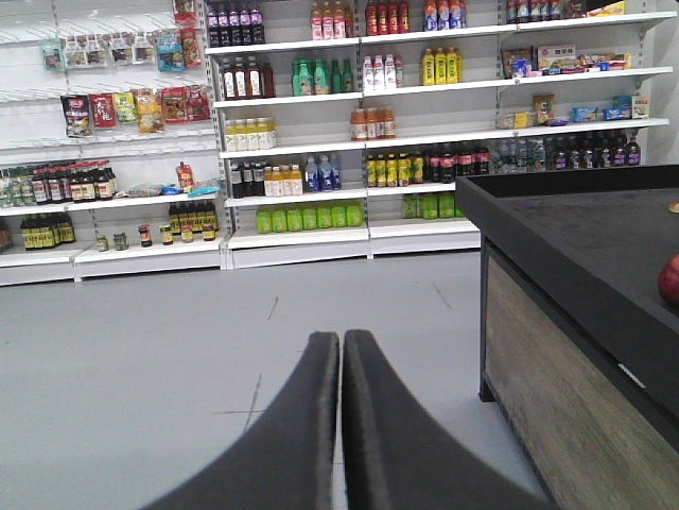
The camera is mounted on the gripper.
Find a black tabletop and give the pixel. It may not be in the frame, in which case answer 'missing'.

(x=573, y=227)

